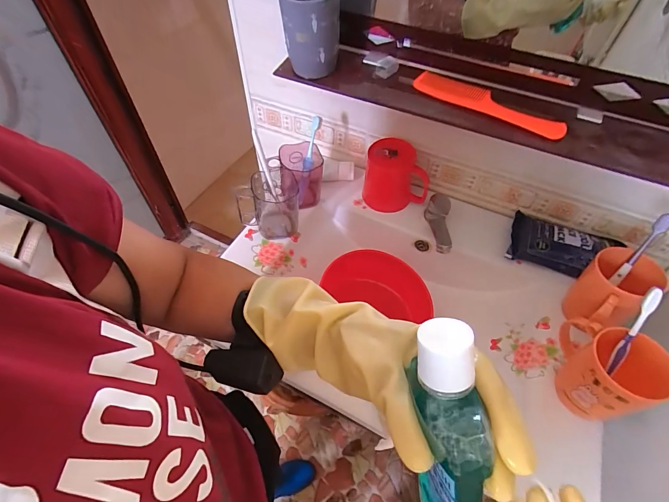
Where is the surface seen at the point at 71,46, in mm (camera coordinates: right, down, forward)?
(-745, -578, 976)

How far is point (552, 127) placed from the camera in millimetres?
458

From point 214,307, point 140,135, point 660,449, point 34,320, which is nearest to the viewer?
point 34,320

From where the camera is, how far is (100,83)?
1071 mm

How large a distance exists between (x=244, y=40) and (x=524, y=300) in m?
0.695

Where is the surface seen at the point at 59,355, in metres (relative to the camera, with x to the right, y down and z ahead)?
(-0.139, 0.052, 0.173)

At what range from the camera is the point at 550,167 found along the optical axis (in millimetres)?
573

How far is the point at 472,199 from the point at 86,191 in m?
0.628

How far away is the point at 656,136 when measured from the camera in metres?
0.462

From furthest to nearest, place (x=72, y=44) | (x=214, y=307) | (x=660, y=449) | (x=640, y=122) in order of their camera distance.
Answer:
(x=72, y=44)
(x=660, y=449)
(x=640, y=122)
(x=214, y=307)

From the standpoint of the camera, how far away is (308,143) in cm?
62.1

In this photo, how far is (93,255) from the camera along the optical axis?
220mm

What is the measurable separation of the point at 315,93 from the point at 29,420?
626mm

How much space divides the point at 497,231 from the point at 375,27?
15.97 inches

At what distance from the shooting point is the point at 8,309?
15.7cm

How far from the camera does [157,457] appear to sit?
0.204 meters

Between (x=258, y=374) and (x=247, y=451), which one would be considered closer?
(x=258, y=374)

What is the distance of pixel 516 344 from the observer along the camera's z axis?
0.541 metres

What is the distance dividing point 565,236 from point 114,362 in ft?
2.140

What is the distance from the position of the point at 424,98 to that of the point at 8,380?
1.871 feet

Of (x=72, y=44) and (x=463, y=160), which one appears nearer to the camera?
(x=463, y=160)

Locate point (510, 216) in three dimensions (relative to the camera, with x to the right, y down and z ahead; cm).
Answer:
(33.7, -6.6, 65.5)

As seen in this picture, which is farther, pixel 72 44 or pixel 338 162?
pixel 72 44
